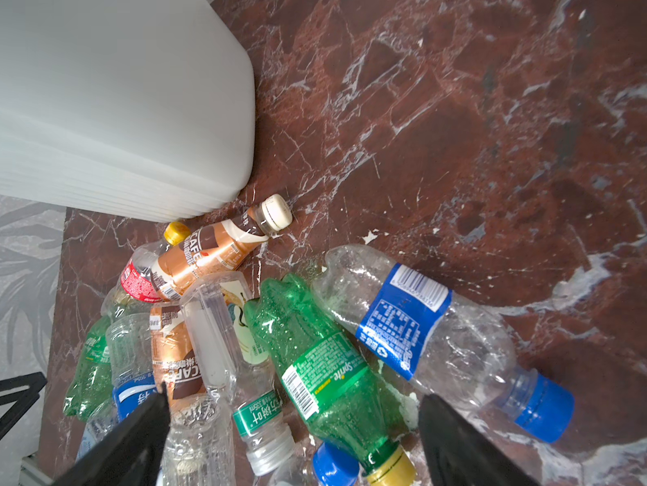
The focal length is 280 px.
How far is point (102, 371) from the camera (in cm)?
37.1
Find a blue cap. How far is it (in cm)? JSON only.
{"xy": [547, 414], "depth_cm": 14.6}
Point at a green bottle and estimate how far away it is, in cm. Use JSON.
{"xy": [331, 385], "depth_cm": 18.6}
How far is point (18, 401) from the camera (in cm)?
29.3
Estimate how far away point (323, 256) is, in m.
0.266
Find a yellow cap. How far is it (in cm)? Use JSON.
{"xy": [389, 475], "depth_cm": 17.2}
